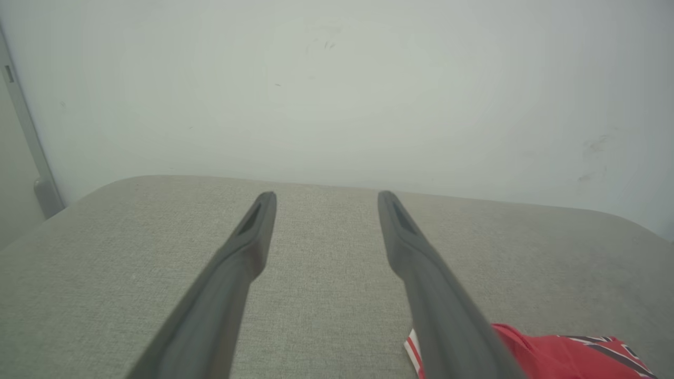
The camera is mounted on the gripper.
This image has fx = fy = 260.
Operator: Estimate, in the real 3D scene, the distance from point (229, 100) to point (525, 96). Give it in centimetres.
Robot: 69.2 cm
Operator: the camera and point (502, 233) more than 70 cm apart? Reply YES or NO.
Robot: NO
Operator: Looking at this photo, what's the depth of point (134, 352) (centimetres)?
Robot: 19.5 cm
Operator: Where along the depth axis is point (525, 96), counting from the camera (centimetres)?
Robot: 59.5 cm
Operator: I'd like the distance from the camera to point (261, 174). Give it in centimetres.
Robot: 66.5 cm
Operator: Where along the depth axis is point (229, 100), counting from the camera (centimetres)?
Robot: 59.0 cm
